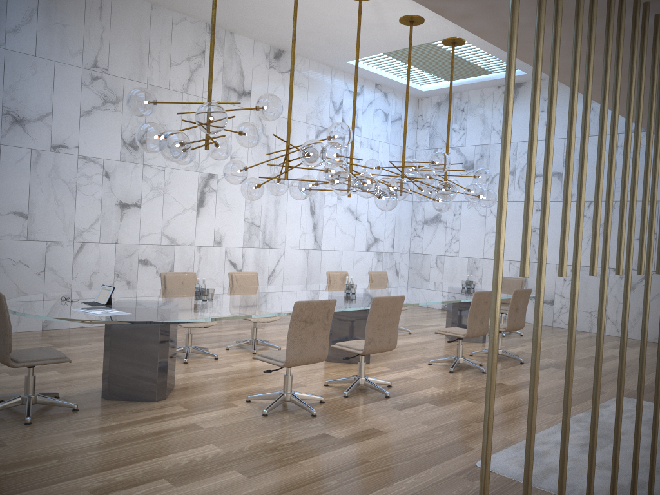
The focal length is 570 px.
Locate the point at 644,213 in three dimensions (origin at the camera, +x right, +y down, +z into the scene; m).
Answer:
(1.19, -0.13, 2.16)

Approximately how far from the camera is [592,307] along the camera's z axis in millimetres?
10866

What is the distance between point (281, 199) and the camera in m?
10.9

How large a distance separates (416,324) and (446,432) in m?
5.99

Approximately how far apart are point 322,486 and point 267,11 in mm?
7540

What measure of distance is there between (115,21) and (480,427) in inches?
297

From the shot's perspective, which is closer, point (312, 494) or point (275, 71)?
point (312, 494)

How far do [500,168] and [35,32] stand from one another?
8.17m

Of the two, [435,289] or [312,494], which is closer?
[312,494]

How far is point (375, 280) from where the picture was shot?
9.68 meters

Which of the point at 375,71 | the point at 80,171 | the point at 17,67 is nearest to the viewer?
the point at 17,67

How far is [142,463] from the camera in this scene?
3.72 m

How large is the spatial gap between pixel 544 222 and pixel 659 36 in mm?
1145

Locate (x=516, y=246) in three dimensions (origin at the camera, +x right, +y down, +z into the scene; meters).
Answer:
(3.91, -0.02, 11.97)

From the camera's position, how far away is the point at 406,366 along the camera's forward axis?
704 centimetres

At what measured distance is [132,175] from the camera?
8806mm

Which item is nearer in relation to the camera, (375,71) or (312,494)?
(312,494)

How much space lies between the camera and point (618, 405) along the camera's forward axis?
6.83ft

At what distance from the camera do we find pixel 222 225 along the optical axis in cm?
1003

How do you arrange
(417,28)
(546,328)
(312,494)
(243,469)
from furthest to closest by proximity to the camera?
(546,328), (417,28), (243,469), (312,494)

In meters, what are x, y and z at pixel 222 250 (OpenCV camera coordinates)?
(-1.90, 0.05, 10.05)

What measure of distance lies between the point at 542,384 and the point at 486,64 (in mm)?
7076

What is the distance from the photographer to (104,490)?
3.31 meters
